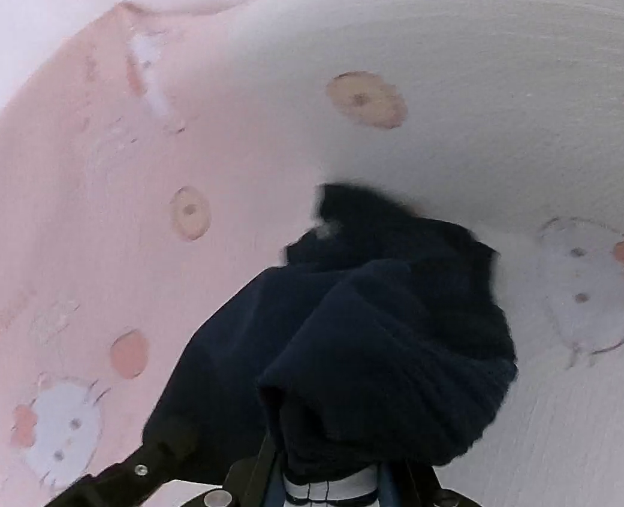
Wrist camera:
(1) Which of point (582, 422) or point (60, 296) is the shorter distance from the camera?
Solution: point (582, 422)
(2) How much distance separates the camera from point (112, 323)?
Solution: 41.5 cm
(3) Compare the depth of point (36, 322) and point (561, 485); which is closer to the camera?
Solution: point (561, 485)
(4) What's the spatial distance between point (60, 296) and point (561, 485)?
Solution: 57.2 cm
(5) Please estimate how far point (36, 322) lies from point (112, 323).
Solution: 14.2 cm
